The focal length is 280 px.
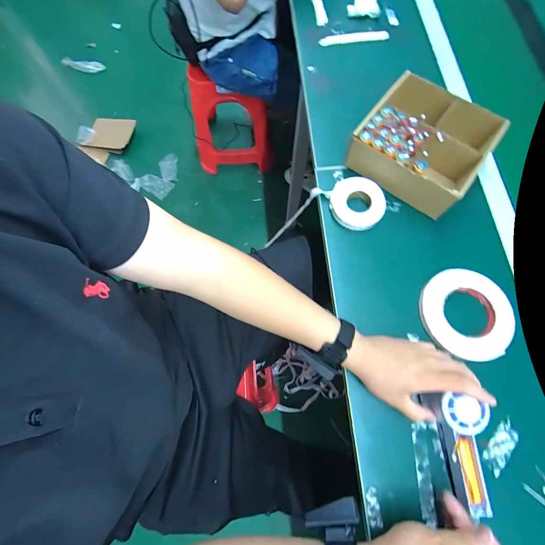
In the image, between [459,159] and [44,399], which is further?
[459,159]

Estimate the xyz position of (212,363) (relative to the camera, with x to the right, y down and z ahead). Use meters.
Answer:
(-0.099, 0.148, 0.452)

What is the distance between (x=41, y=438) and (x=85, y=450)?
4.8cm

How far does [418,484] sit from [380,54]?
0.774m

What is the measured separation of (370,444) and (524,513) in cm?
20.5

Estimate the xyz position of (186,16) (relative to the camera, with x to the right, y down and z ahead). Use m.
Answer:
(-0.251, -0.745, 0.802)

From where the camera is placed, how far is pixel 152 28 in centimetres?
95.7

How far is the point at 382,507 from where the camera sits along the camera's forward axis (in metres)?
0.356

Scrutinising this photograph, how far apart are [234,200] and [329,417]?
0.997m

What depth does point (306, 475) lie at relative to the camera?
59.2 cm

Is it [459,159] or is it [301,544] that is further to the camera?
[459,159]

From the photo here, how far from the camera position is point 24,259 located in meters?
0.177

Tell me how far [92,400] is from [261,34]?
40.33 inches

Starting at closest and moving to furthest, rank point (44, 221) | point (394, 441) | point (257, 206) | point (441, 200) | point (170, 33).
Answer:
point (44, 221) → point (394, 441) → point (441, 200) → point (170, 33) → point (257, 206)

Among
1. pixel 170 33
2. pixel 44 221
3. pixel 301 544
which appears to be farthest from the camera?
pixel 170 33

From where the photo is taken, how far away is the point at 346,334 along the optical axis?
1.215 ft

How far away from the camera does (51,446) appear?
20.3 cm

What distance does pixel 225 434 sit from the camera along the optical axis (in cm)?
46.9

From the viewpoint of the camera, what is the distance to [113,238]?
255 mm

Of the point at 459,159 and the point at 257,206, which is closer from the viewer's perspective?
the point at 459,159

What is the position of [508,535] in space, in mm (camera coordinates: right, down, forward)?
(301, 335, 351)

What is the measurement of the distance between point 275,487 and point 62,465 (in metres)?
0.426

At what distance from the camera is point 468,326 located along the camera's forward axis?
1.340 ft
